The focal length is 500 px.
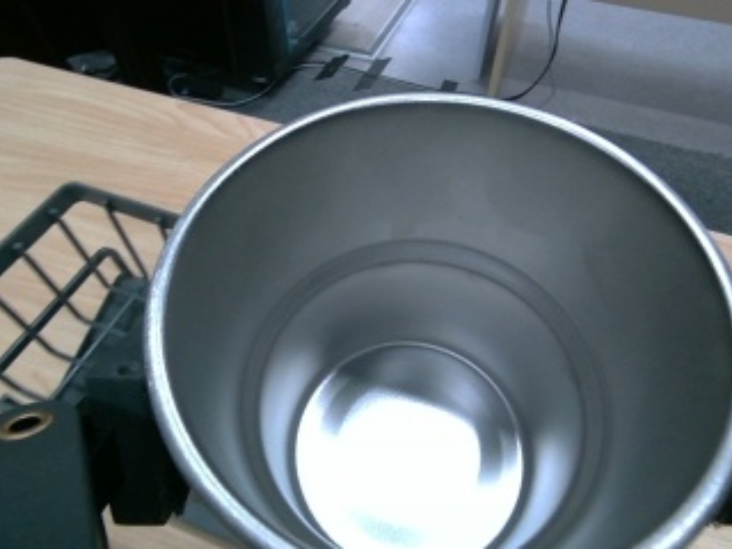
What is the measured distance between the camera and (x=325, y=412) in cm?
11.1

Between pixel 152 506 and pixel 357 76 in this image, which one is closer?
pixel 152 506

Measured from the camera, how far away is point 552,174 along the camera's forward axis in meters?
0.08

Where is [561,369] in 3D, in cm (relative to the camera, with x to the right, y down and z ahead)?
(3.6, 1.7, 8.9)

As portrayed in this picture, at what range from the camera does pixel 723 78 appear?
5.132 ft

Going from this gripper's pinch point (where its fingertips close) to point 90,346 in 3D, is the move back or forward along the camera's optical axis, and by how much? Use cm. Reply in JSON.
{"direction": "forward", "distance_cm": 12.9}

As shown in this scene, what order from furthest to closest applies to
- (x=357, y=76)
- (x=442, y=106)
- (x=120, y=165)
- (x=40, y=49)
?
(x=357, y=76) > (x=40, y=49) > (x=120, y=165) > (x=442, y=106)

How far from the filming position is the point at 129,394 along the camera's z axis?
0.07m

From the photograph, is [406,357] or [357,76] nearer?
[406,357]

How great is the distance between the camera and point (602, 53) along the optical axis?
165.7 centimetres

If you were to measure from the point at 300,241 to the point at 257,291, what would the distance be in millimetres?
11

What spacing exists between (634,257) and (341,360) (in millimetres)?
69

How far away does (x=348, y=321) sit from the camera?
0.11 metres

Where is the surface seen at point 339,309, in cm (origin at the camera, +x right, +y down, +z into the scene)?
(-0.5, 0.7, 10.3)

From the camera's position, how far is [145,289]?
0.825 feet

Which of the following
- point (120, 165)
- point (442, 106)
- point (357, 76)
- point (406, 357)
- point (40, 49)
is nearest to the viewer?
point (442, 106)

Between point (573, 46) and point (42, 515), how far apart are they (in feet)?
6.47

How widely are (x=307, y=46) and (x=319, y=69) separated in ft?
0.36

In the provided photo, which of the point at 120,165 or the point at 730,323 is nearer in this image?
the point at 730,323

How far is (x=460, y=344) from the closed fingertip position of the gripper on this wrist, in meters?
0.01

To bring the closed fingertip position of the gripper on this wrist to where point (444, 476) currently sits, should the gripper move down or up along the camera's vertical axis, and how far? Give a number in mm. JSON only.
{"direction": "down", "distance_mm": 35}

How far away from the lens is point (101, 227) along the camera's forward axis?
0.34 m

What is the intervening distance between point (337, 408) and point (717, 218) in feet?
4.64

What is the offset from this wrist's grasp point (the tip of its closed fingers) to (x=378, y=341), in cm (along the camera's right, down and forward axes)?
(-0.9, 1.0, 0.7)

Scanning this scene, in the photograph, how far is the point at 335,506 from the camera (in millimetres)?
97

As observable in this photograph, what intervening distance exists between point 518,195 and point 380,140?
0.02 meters

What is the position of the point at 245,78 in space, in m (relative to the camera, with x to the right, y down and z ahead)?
(-0.352, -0.575, 1.467)
